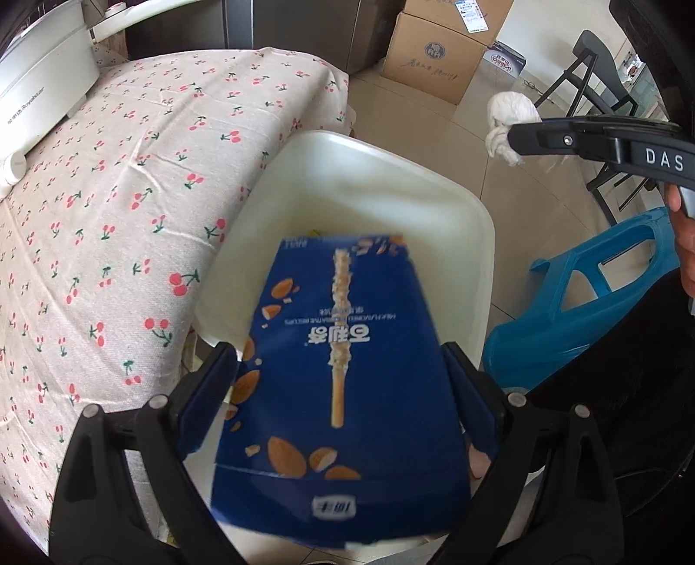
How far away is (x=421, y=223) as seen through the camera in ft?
0.97

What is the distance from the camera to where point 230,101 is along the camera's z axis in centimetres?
17.8

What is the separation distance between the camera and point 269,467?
67 mm

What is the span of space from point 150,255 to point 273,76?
0.645ft

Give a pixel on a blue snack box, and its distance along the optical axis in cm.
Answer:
[343,374], 9.4 cm

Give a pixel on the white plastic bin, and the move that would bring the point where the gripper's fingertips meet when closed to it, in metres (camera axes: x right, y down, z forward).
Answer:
(474, 209), offset (0.139, -0.099, 0.108)

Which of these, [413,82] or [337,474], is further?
[413,82]

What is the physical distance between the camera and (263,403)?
0.286 ft

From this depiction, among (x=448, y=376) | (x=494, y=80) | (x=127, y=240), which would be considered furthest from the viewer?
(x=494, y=80)

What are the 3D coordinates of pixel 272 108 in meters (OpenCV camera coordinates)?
(-0.049, -0.128, 0.174)

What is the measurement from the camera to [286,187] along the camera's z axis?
28.3cm

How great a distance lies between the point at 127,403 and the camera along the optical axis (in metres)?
0.09

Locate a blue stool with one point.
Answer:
(582,300)

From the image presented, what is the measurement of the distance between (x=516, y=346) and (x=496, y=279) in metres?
0.19

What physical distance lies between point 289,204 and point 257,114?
146 mm

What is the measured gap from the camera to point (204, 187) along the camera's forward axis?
0.14 metres

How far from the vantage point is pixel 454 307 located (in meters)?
0.24

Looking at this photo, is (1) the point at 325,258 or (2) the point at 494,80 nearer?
(1) the point at 325,258

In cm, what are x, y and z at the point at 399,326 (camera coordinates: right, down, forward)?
(2.7, 2.2, 10.9)

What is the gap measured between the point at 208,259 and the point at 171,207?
0.140ft
